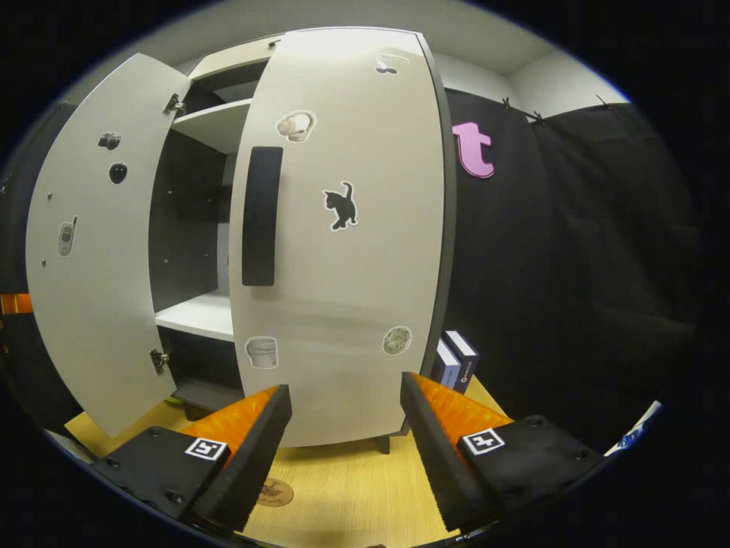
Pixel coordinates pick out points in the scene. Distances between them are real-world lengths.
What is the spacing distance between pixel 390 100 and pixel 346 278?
7.86 inches

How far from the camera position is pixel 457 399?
10.0cm

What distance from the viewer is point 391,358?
214 mm

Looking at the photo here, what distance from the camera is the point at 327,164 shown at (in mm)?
179

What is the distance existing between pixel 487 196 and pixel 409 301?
0.715 metres

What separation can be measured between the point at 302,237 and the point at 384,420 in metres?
0.238

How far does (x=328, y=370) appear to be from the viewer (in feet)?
0.670

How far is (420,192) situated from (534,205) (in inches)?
32.89

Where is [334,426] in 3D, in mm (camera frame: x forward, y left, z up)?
(221, 28, -192)

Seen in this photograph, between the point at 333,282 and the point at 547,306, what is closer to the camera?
the point at 333,282

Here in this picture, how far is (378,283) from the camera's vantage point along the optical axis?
0.200 meters

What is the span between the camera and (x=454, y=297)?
766mm

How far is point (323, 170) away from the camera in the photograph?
0.179 metres

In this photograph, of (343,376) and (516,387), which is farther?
(516,387)

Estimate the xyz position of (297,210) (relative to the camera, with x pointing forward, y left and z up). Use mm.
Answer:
(179, 51, 57)

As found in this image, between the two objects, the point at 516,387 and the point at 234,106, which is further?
the point at 516,387

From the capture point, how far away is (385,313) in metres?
0.205
